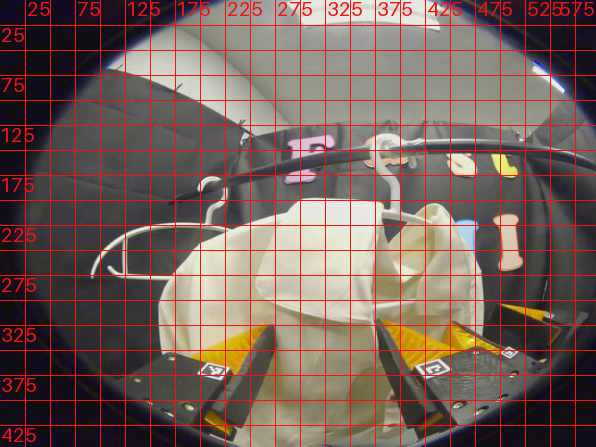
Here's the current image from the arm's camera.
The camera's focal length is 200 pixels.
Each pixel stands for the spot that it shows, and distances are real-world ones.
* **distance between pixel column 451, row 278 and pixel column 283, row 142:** 1305 mm.
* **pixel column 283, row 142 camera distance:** 1238 mm.
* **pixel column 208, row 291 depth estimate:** 131 mm.
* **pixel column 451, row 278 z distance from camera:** 168 mm.
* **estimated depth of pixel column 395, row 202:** 206 mm.
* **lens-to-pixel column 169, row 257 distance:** 777 mm.
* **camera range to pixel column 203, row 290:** 131 mm.
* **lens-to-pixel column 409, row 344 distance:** 91 mm.
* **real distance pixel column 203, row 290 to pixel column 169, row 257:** 850 mm.
